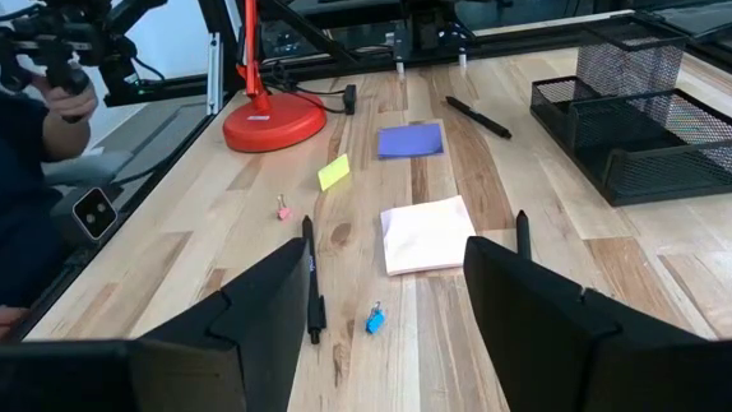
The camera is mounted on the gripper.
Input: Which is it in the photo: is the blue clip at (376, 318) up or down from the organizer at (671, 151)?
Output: down
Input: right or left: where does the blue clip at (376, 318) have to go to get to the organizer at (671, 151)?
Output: right
